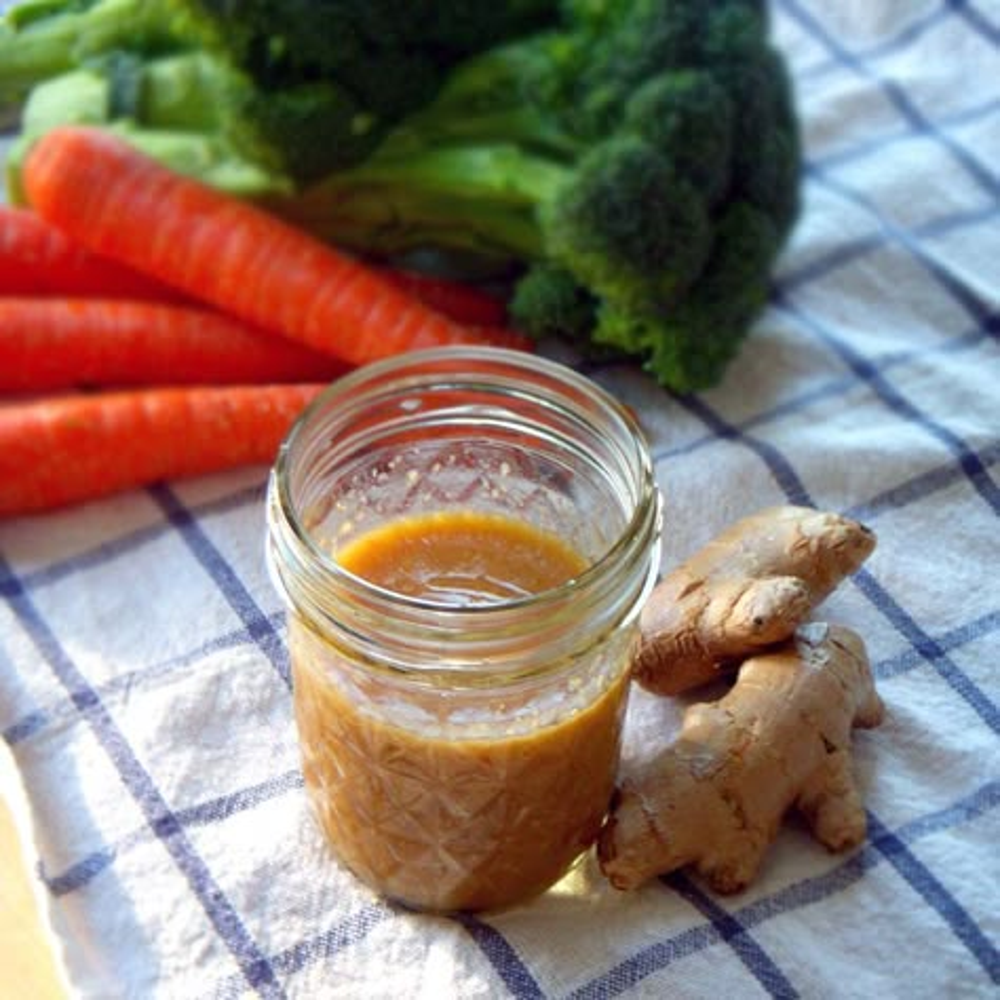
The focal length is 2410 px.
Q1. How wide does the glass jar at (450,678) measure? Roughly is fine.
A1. 6 cm.

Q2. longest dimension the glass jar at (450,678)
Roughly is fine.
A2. 10 cm.

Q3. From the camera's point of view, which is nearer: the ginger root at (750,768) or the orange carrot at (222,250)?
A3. The ginger root.

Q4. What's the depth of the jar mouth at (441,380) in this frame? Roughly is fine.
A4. 48 cm.

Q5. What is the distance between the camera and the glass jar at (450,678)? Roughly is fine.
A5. 42 cm.

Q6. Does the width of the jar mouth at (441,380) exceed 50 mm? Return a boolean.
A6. True

